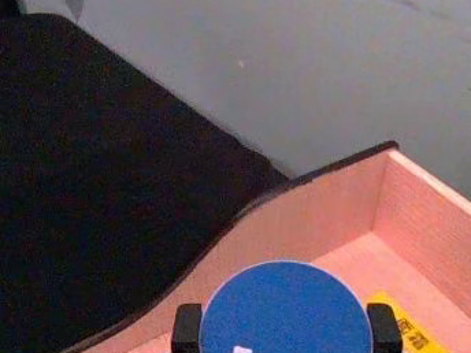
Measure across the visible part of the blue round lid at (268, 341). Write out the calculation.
Real span ≈ 4.6 cm
Endpoints: (200, 341), (371, 341)
Span in the image = 371 - 200 = 171 px
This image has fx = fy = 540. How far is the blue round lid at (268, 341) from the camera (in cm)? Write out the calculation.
Depth = focal length · real span / span in the image = 540 · 4.6 / 171 = 14.5 cm
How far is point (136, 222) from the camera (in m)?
0.415
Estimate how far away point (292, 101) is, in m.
0.427
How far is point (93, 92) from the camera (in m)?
0.569
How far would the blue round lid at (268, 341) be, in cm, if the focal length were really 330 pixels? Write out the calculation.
Depth = focal length · real span / span in the image = 330 · 4.6 / 171 = 8.9 cm
